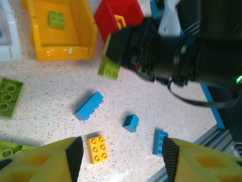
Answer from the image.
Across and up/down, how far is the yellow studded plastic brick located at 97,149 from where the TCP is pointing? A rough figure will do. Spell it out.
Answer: Left by forty-nine millimetres; down by one hundred fifty-eight millimetres.
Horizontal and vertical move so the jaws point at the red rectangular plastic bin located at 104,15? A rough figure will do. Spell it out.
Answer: Left by fifty-one millimetres; up by seventy-three millimetres.
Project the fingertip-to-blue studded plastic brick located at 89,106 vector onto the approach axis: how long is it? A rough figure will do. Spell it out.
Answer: One hundred eighty millimetres.
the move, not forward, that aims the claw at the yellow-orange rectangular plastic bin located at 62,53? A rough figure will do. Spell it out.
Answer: Left by one hundred twenty-three millimetres; up by six millimetres.
